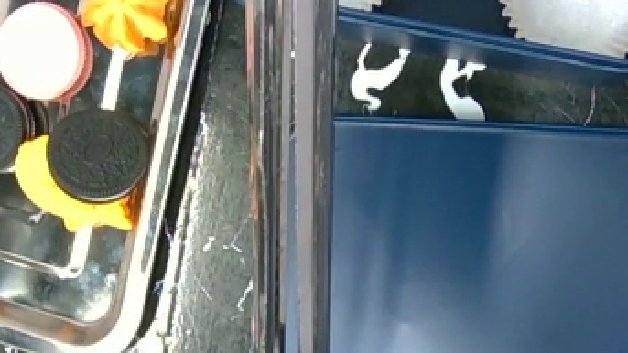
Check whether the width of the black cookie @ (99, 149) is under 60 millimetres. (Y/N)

Y.

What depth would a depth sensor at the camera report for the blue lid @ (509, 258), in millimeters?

327 millimetres.

